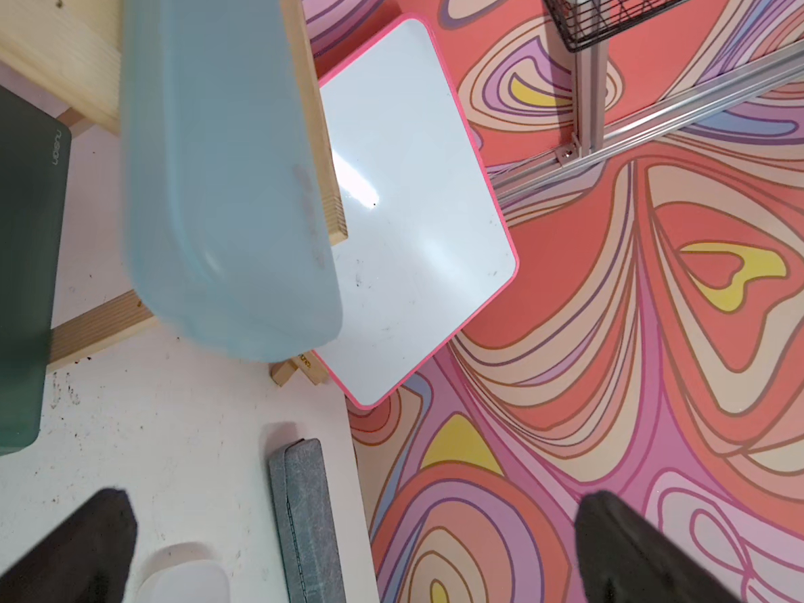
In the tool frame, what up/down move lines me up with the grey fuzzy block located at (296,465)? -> Down: 28.1 centimetres
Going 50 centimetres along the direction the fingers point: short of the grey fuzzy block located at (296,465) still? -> No
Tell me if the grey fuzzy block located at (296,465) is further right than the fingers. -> No
